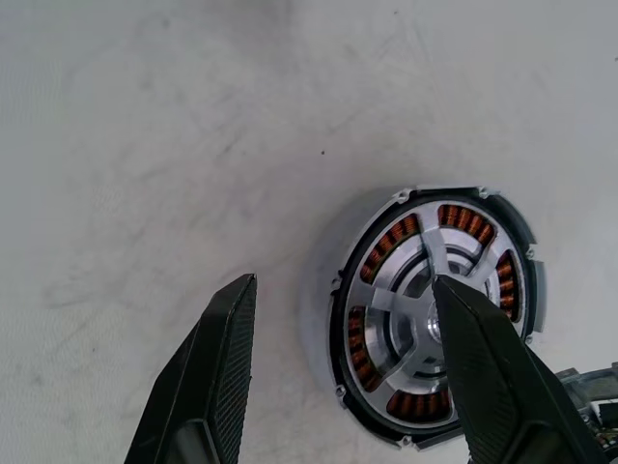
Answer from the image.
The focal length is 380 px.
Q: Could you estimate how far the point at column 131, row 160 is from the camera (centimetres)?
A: Estimated at 11.0 cm.
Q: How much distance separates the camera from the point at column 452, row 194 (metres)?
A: Maybe 0.128 m.
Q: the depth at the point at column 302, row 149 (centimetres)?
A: 12.9 cm from the camera.
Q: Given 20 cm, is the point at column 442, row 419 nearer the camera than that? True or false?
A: True.
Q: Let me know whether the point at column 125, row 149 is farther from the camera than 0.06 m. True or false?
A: True.
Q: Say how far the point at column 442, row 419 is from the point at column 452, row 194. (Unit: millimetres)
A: 75 mm
